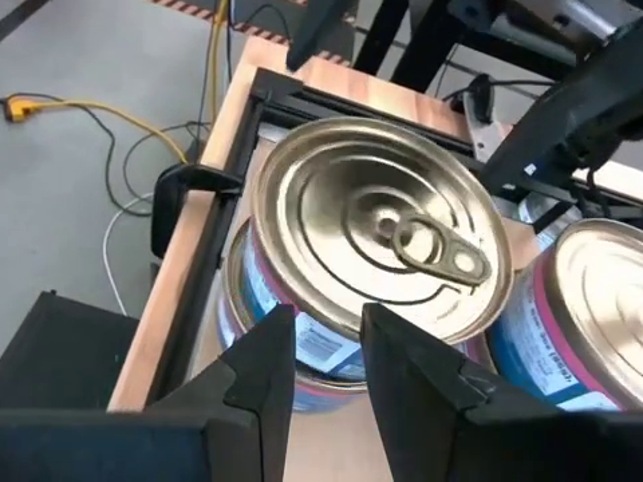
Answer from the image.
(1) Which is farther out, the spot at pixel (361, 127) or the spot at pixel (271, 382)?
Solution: spot at pixel (361, 127)
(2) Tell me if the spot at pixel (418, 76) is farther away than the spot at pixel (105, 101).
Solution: No
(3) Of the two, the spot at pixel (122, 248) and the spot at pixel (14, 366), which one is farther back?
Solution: spot at pixel (122, 248)
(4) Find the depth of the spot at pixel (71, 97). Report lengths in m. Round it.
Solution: 1.44
